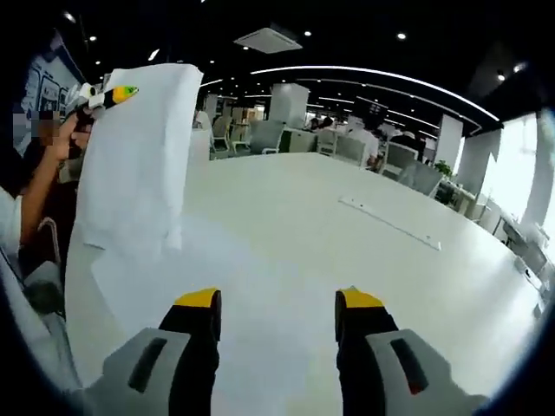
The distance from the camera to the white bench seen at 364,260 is 24.5 cm.
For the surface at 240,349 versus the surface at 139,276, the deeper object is the surface at 139,276.
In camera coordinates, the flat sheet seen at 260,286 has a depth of 18.8 cm.
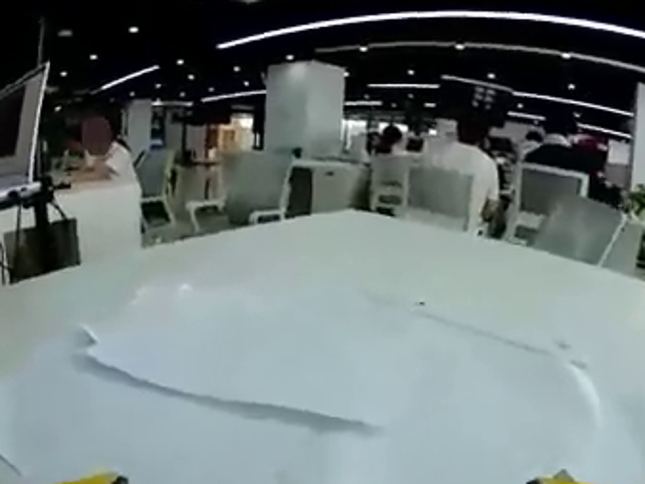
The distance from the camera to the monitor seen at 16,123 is 66.1 cm.
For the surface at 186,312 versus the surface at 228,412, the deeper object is the surface at 186,312.
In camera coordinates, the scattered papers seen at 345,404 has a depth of 30.0 cm.
